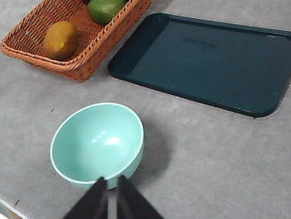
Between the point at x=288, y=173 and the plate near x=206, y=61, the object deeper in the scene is the plate near x=206, y=61.
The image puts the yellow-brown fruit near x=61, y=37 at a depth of 58.9 centimetres.
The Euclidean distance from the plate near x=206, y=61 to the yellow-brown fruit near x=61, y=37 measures 24.3 centimetres.
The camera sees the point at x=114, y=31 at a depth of 58.8 centimetres.
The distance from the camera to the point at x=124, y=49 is 61.1 centimetres.
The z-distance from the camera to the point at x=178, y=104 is 51.3 centimetres.
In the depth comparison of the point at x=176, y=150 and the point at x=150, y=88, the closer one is the point at x=176, y=150.
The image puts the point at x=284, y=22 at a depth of 57.6 centimetres.
